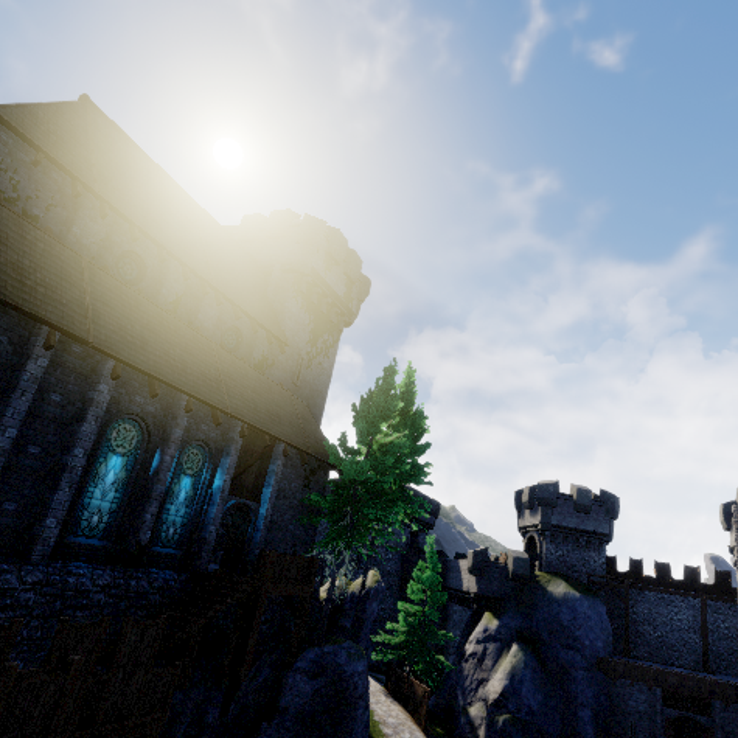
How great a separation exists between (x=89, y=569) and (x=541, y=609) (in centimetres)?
2918

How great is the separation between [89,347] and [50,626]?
7564 mm

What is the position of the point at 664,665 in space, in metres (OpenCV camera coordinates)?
(19.59, 19.73, 30.64)

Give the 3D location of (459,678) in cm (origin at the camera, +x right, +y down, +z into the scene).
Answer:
(612, 2093, 3235)

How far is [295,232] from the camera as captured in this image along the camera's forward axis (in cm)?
3097

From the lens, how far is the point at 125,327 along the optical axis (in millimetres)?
16985

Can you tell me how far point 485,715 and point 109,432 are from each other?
91.0 feet

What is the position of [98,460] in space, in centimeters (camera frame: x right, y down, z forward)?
(-814, 283, 1578)

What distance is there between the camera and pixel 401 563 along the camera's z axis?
51.2 m

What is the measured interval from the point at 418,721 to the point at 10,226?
3040 cm

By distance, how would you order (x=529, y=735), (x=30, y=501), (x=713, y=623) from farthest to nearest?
(x=713, y=623), (x=529, y=735), (x=30, y=501)

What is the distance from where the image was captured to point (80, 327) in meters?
15.0

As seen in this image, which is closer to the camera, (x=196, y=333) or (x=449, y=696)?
(x=196, y=333)

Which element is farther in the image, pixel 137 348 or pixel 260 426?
pixel 260 426

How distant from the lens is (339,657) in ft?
62.3

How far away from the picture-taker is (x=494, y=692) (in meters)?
29.7

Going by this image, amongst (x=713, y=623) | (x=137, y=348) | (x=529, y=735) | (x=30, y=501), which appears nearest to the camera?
(x=30, y=501)

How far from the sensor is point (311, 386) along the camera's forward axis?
102 ft

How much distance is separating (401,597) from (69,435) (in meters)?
43.0

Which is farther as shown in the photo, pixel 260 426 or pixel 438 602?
pixel 438 602

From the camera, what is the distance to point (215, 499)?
1945 centimetres

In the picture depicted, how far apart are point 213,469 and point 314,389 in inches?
484

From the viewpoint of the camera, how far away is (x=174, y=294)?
71.8 feet
